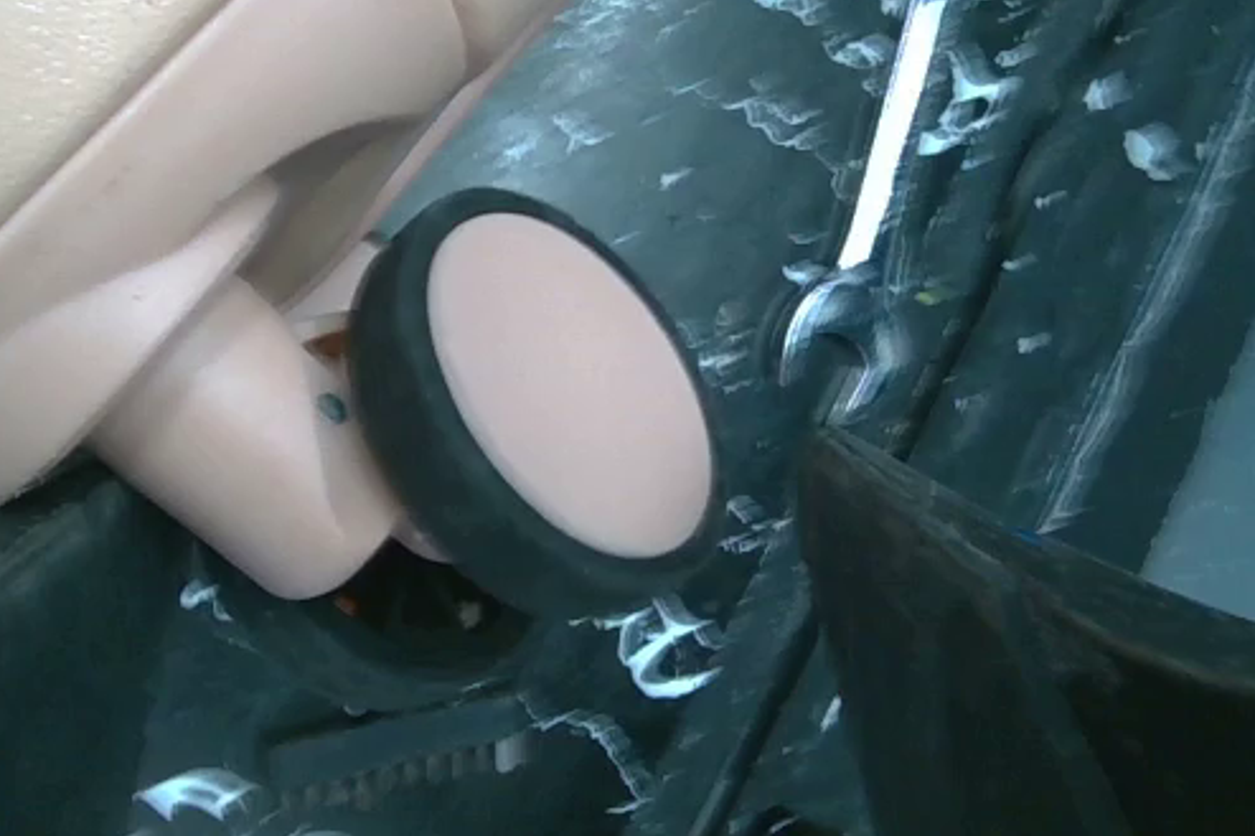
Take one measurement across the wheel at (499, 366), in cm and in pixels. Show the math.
Actual size ≈ 4.9 cm
Edge pixels: (399, 232), (666, 588)
Size in pixels = √((666 - 399)² + (588 - 232)²) = 445 px
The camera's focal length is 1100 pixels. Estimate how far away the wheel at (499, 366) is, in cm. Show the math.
Distance from the camera = focal length × actual size / size in pixels = 1100 × 4.9 / 445 = 12.1 cm
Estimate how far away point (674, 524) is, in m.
0.12
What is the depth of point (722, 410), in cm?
36.2
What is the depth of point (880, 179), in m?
0.38
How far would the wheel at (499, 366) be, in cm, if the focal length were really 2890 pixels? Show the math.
Distance from the camera = focal length × actual size / size in pixels = 2890 × 4.9 / 445 = 31.8 cm
